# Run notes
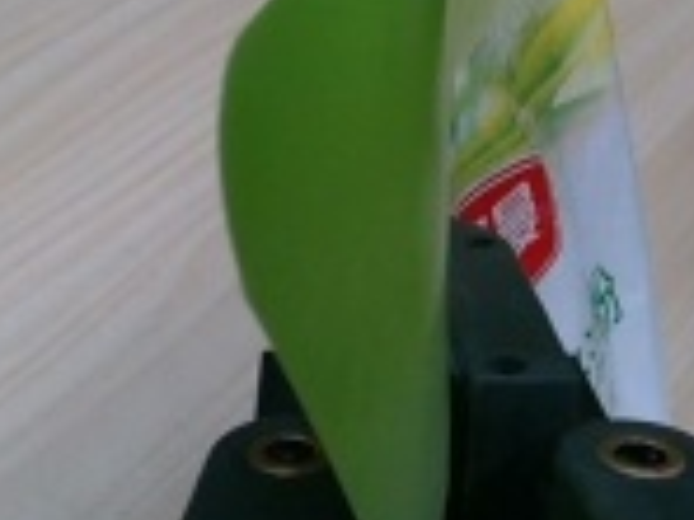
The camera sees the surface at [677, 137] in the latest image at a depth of 38.1 centimeters.
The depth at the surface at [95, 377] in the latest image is 26.5 centimeters.
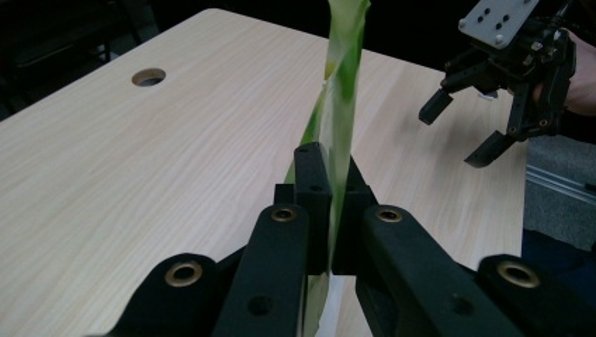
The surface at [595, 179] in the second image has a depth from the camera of 124.4 centimeters.
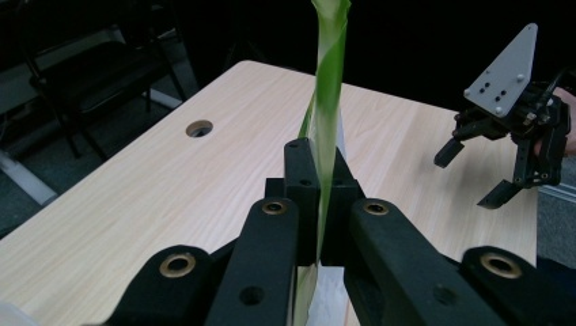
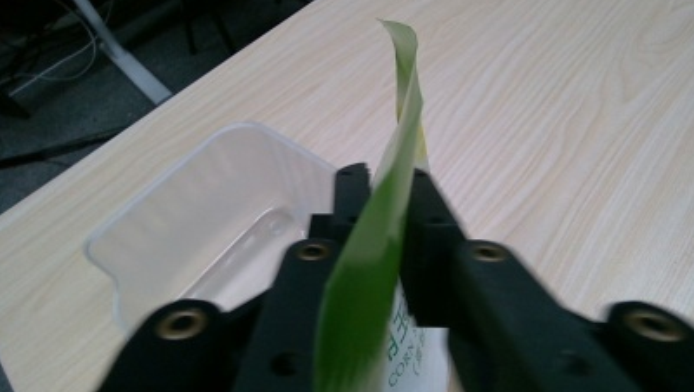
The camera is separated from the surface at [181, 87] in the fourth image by 139.8 centimeters.
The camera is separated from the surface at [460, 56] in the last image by 39.3 centimeters.
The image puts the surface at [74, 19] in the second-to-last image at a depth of 91.4 centimeters.
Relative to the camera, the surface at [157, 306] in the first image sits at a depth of 28.4 centimeters.
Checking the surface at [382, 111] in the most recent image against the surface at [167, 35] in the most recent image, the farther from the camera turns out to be the surface at [167, 35] in the most recent image.
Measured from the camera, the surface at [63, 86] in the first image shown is 33.6 centimeters away.
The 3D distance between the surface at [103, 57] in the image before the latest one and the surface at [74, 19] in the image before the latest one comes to 33.1 centimeters.
